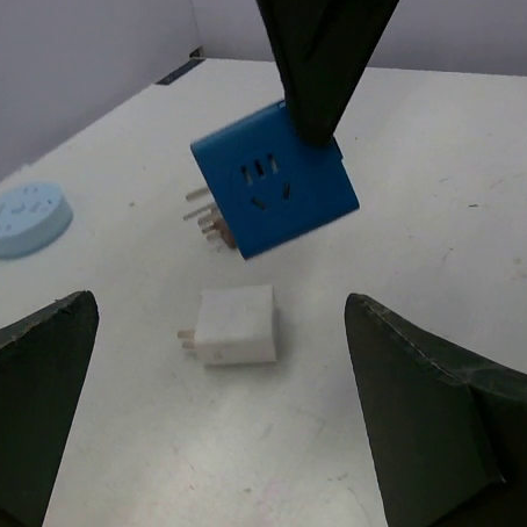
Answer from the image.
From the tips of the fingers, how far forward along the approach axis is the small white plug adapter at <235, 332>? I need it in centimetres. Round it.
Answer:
8 centimetres
